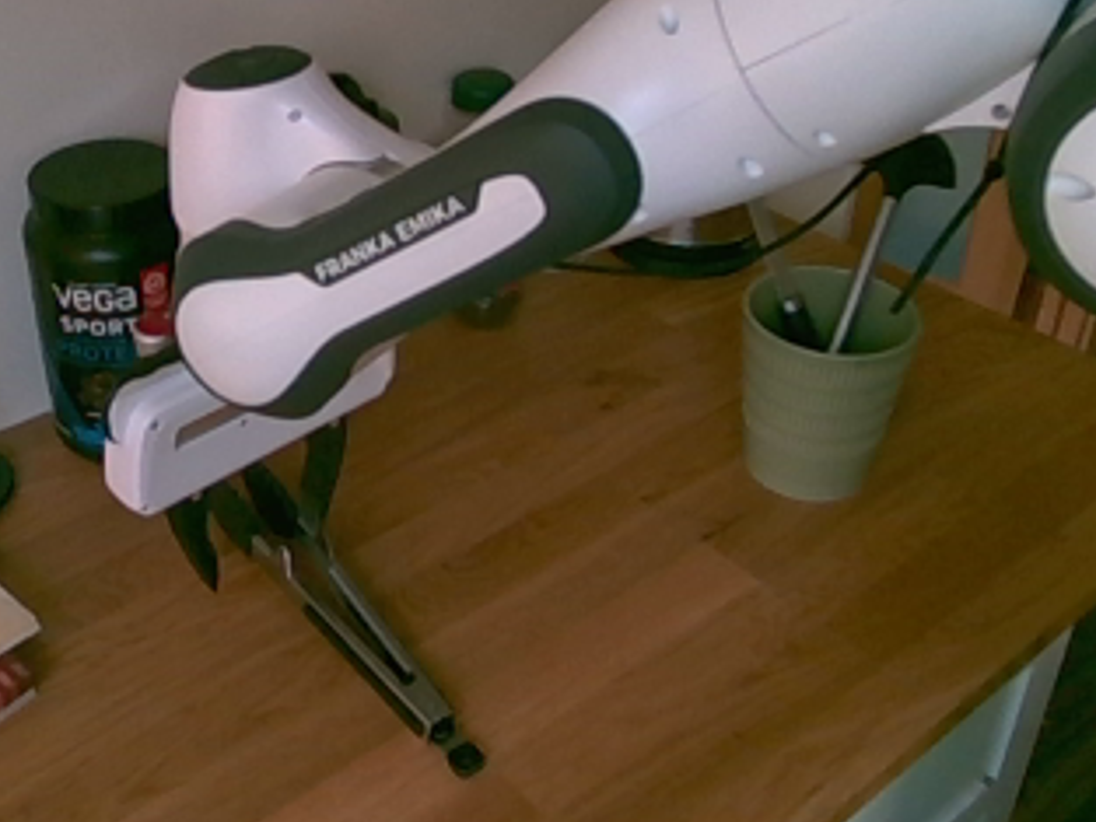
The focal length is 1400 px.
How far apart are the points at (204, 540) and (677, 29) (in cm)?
47.5
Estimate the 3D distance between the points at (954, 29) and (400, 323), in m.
0.247
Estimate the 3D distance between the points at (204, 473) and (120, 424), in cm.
6.8
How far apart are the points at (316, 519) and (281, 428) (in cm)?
11.0
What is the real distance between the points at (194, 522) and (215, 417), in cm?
7.7
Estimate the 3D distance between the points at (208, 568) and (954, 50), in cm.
56.4
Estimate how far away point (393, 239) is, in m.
0.584
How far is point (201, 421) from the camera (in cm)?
81.0
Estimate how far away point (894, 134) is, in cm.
51.2
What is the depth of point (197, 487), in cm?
83.8
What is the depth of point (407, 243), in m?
0.582
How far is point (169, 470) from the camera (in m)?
0.805
